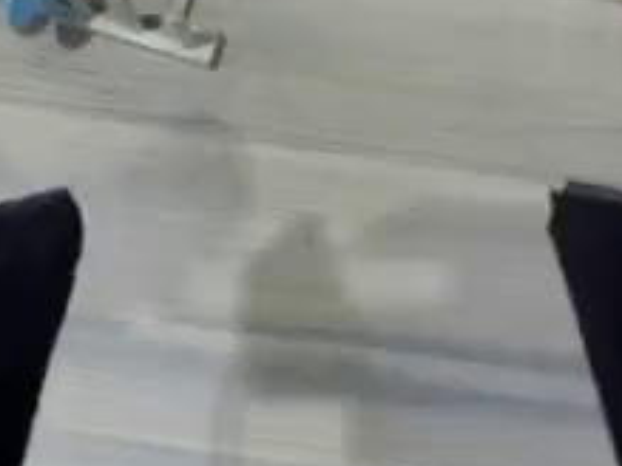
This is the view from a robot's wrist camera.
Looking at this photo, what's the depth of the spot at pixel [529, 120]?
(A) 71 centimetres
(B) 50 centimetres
B
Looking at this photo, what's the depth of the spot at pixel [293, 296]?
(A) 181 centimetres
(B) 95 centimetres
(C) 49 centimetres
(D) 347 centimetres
C
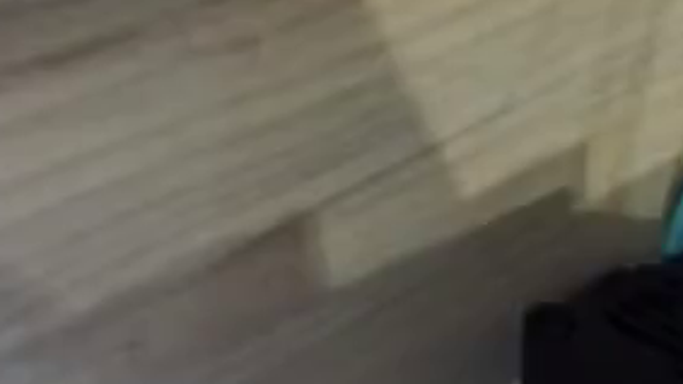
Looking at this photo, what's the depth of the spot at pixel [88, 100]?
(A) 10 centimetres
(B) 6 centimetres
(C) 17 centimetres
A
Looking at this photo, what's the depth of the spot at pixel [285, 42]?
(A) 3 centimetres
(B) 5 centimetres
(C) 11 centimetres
C
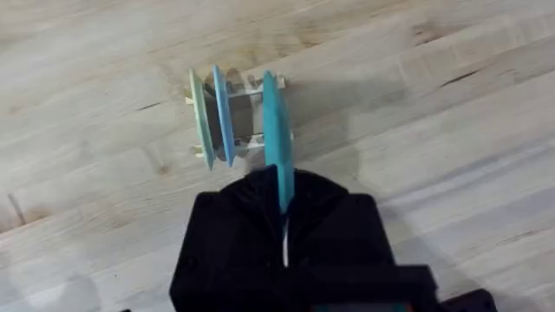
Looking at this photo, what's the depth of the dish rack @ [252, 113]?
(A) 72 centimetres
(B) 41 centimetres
B
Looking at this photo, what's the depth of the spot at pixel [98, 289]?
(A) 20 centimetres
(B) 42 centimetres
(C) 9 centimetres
B
